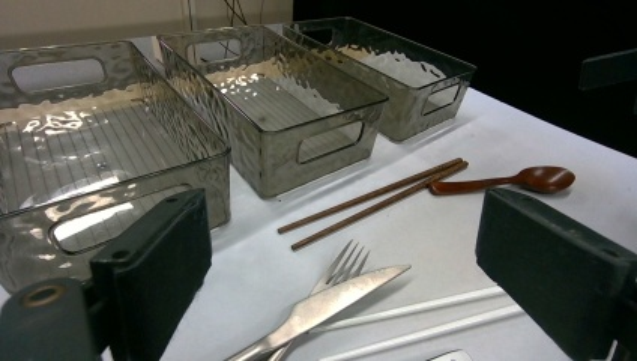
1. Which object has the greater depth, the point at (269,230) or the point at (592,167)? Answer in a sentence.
Ranking the point at (269,230) and the point at (592,167) by depth, the farther comes out as the point at (592,167).
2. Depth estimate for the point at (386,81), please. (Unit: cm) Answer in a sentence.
In this image, the depth of the point at (386,81) is roughly 39.0 cm.
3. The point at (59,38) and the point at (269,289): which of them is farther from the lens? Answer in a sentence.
Between the point at (59,38) and the point at (269,289), the one lying at greater depth is the point at (59,38).
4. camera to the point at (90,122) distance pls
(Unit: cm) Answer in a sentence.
The distance from the camera to the point at (90,122) is 36.9 cm.
